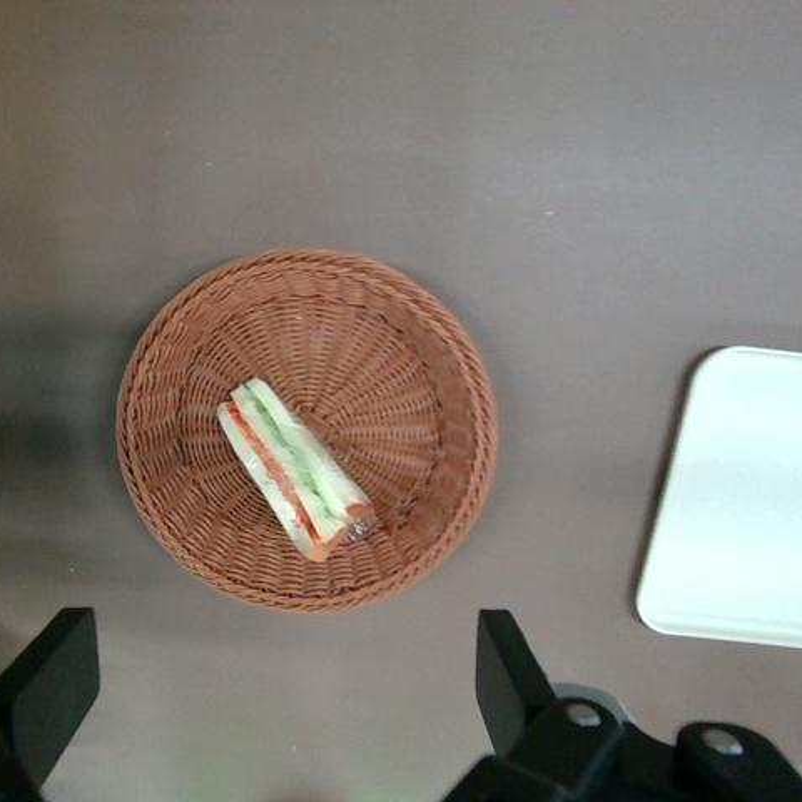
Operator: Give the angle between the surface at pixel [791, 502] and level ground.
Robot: 1 deg
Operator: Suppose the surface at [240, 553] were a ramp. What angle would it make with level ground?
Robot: 50 deg
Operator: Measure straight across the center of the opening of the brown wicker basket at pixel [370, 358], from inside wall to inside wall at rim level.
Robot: 10.8 inches
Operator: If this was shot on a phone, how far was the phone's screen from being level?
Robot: 15 deg
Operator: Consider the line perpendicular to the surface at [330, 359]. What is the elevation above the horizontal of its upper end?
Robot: 87 deg
